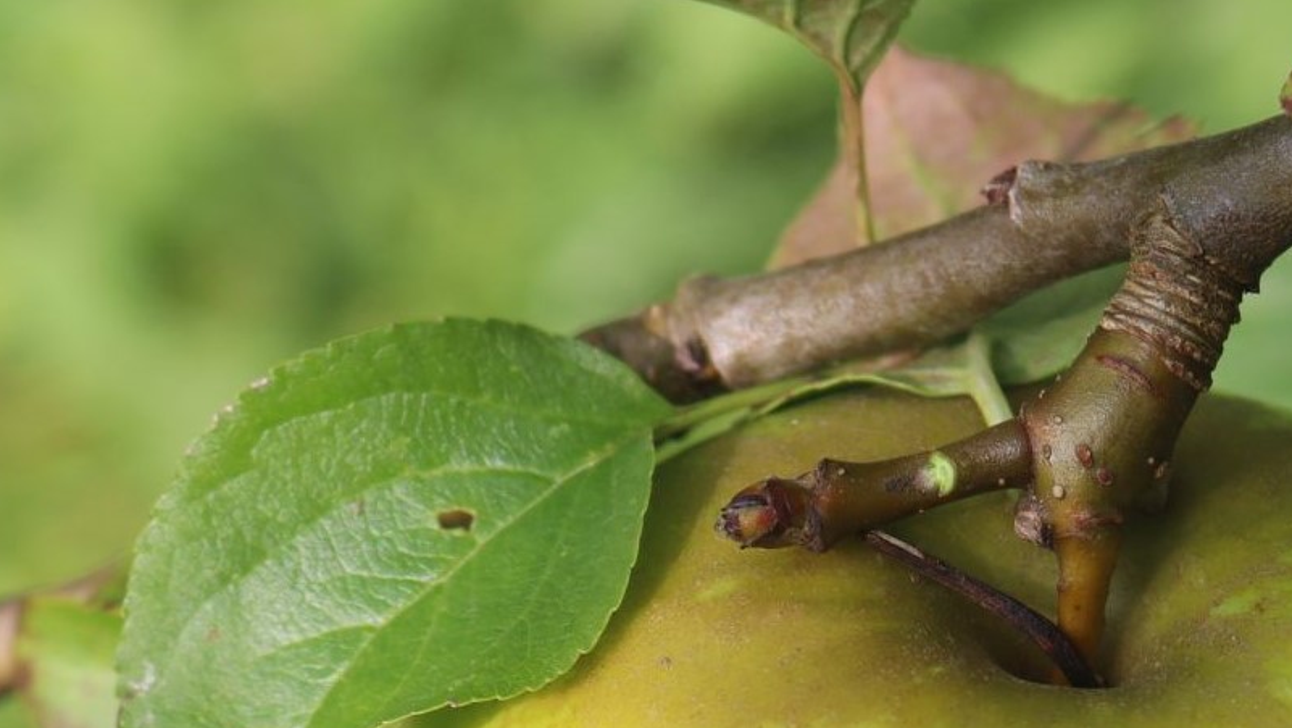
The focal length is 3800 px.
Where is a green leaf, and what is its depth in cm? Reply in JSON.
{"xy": [379, 548], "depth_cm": 23.7}
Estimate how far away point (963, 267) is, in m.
0.240
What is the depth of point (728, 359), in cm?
24.9
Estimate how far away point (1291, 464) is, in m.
0.246
